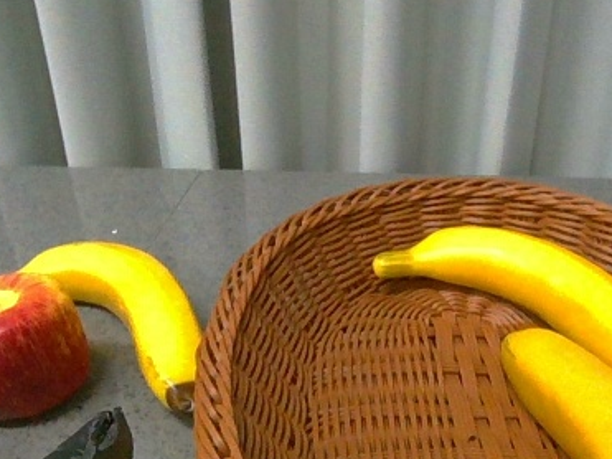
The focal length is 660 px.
The spot at pixel <276, 81> lies at roughly 61.5 cm from the camera.
Checking the spot at pixel <515, 174> against the spot at pixel <309, 425>, the farther from the camera turns out to be the spot at pixel <515, 174>.
Measured from the camera, the spot at pixel <43, 37> is 60.5 cm away.
The spot at pixel <563, 293> lies at roughly 34.4 cm from the camera.
The spot at pixel <515, 174> and the spot at pixel <309, 425> are 42.7 cm apart.
The range from the camera to the spot at pixel <329, 370> is 33.8 cm.
The straight-line distance between the spot at pixel <329, 370> and the spot at pixel <139, 350> is 9.9 cm.
In camera coordinates, the spot at pixel <139, 350> has a depth of 33.8 cm.
